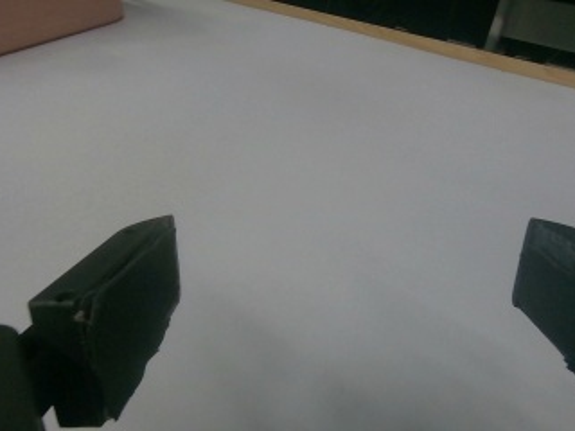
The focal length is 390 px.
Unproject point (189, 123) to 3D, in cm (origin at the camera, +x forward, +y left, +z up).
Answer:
(30.0, 7.4, 7.0)

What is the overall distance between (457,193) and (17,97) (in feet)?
1.15

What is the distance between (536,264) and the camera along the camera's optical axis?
0.255 ft

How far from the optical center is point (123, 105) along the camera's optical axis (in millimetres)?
320

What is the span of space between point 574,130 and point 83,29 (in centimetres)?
48.6

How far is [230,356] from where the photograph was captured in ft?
0.55

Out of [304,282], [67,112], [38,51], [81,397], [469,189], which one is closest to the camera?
[81,397]

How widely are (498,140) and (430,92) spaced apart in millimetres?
82

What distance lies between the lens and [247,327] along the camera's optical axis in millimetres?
176

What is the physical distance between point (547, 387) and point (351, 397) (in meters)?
0.08

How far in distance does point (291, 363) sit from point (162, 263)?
4.02 inches

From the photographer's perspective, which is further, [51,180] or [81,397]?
[51,180]

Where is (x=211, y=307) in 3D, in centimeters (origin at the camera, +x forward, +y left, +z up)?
(18.4, 3.5, -4.3)

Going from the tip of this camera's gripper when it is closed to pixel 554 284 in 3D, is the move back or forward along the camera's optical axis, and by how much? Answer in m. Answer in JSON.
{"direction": "back", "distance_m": 0.038}

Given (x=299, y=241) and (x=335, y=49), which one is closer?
(x=299, y=241)

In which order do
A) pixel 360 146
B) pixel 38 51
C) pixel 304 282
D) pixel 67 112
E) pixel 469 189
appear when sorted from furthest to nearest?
pixel 38 51, pixel 67 112, pixel 360 146, pixel 469 189, pixel 304 282

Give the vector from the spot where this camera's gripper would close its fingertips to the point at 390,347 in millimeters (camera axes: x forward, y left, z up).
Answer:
(56, -30, -51)

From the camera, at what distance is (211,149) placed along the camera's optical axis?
274mm

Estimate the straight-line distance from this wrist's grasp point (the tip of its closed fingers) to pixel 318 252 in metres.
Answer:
0.10

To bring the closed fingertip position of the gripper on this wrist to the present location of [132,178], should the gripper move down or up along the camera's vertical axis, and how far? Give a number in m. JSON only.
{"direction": "up", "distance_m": 0.030}

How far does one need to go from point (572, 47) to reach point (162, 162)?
165.2 centimetres

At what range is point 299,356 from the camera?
0.17 meters

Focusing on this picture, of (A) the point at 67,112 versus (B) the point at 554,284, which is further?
(A) the point at 67,112

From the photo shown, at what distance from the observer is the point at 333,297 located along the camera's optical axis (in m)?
0.19

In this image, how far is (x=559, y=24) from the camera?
1335mm

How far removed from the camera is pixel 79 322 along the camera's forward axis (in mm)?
59

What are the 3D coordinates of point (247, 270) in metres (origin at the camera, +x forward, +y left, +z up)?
(0.199, 0.020, -0.028)
